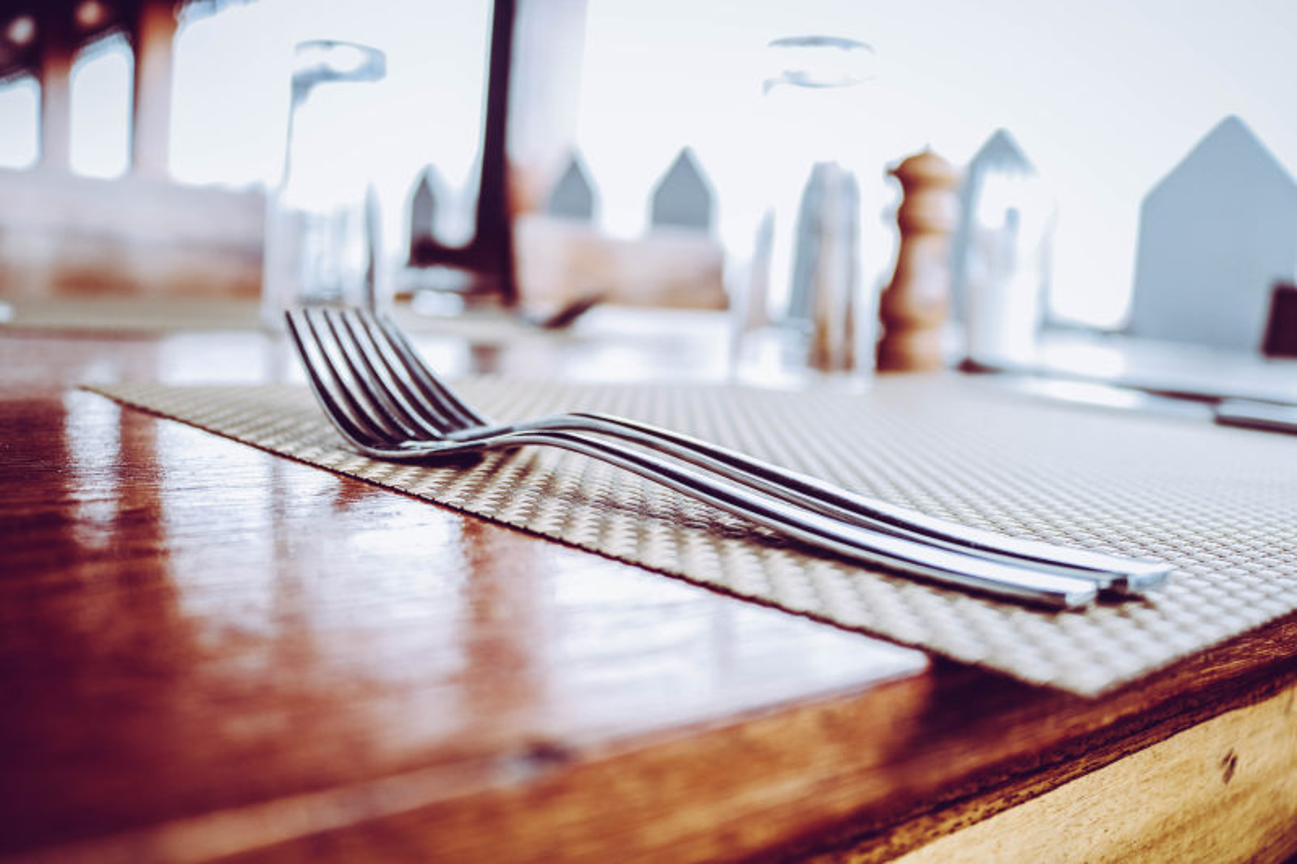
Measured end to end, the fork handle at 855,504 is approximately 13.4 centimeters.
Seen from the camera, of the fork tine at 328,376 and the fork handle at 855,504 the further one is the fork tine.
